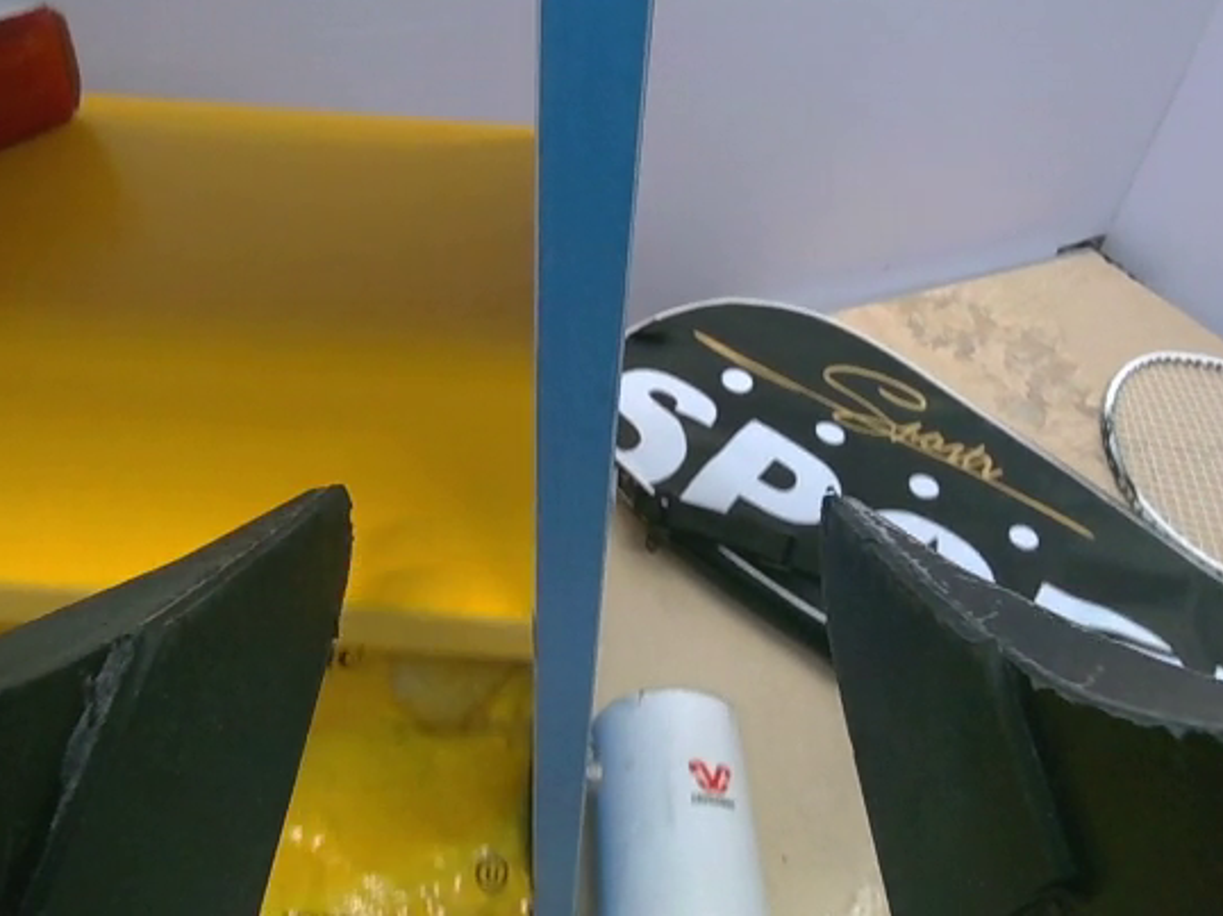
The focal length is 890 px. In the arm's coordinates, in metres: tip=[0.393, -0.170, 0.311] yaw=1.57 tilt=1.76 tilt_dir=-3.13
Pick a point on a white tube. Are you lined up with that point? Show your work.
White tube: pixel (674, 796)
Where the gripper would land if lowered vertically: (581, 524)
Offset right in the image ≈ 0.037 m
Offset up in the image ≈ 0.070 m (measured in the arm's xy plane; from this camera angle, the point appears below the landing spot)
Image right, in the arm's axes = (cos(yaw), sin(yaw)) = (cos(1.57), sin(1.57)) = (0.001, 1.000)
Image up, in the arm's axes = (-sin(yaw), cos(yaw)) = (-1.000, 0.001)
Move = offset right × image right + offset up × image up = 0.037 × (0.001, 1.000) + 0.070 × (-1.000, 0.001) = (-0.070, 0.037) m
Goal = tip + move = (0.393, -0.170) + (-0.070, 0.037) = (0.323, -0.133) m
Distance to move = √((-0.070)² + 0.037²) = 0.079 m
Lined up (within 0.02 m)? 0.079 ≥ 0.02, so no
